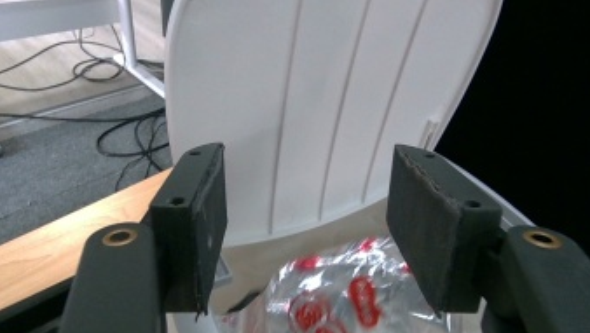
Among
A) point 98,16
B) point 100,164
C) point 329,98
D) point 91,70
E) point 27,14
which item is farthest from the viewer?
point 91,70

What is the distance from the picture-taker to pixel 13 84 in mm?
1690

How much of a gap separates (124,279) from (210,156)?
44 millimetres

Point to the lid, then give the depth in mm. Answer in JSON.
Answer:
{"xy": [334, 82], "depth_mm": 168}

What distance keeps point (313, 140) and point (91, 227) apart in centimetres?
37.8

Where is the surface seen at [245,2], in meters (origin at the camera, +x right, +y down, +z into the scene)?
(-0.016, -0.052, 0.122)

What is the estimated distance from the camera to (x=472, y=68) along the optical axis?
0.206m

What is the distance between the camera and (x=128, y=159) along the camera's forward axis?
57.04 inches

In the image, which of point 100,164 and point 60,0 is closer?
point 100,164

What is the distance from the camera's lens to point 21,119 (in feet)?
4.972

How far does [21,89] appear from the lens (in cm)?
167.1

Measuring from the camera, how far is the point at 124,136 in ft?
5.068

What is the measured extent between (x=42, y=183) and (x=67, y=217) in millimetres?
1017

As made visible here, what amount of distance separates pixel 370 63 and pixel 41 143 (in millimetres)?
1616

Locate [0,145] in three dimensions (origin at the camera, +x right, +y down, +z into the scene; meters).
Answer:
(-1.104, -0.079, 1.384)

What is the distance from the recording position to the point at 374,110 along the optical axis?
193 millimetres

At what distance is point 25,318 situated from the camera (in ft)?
0.222

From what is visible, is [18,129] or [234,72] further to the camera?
[18,129]
